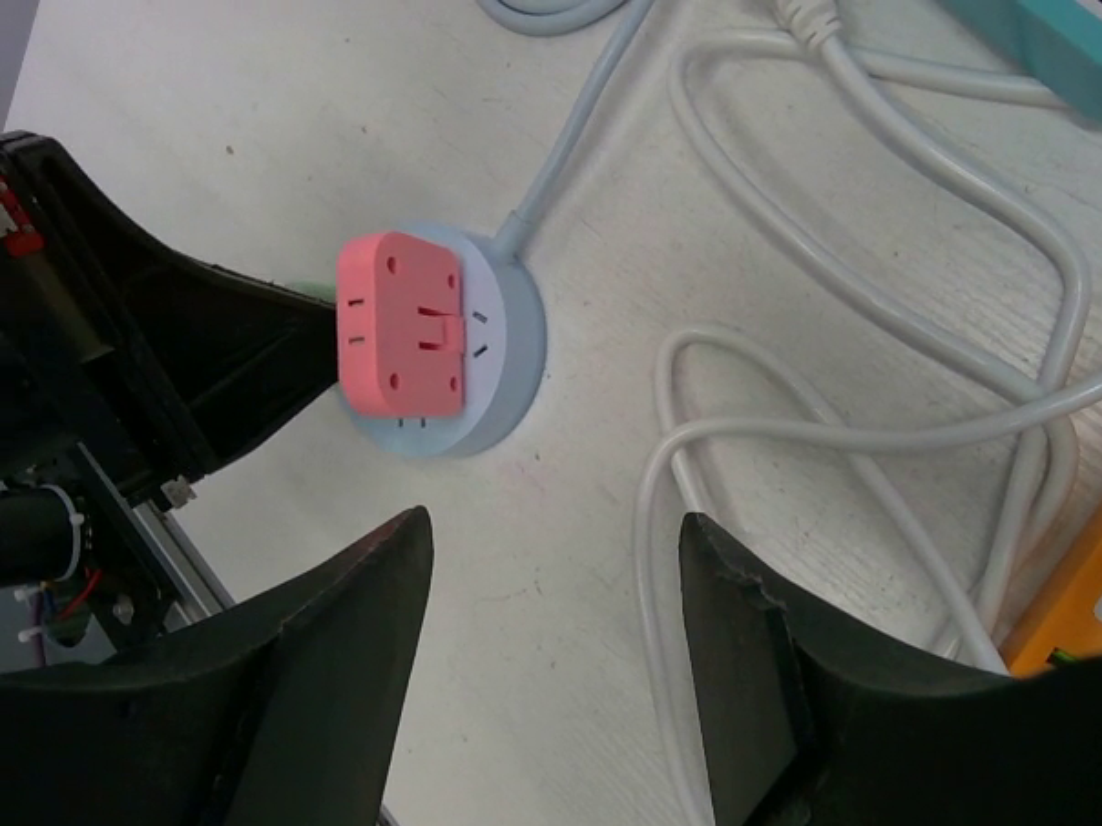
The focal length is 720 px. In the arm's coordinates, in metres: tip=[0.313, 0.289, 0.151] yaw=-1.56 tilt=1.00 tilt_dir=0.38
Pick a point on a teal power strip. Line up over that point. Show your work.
Teal power strip: at (1097, 50)
Going straight down, the gripper lands at: (743, 497)
Offset right in the picture ~ 0.104 m
Offset up in the picture ~ 0.118 m
Picture right, in the arm's axes = (cos(yaw), sin(yaw)) = (cos(-1.56), sin(-1.56)) = (0.011, -1.000)
Picture up, in the arm's axes = (-sin(yaw), cos(yaw)) = (1.000, 0.011)
Move = offset right * picture right + offset up * picture up = 0.104 * (0.011, -1.000) + 0.118 * (1.000, 0.011) = (0.119, -0.103) m
Goal = tip + move = (0.313, 0.289) + (0.119, -0.103) = (0.432, 0.186) m
Distance to move = sqrt(0.119**2 + (-0.103)**2) = 0.157 m
Already lined up (within 0.02 m)? 0.157 >= 0.02, so no
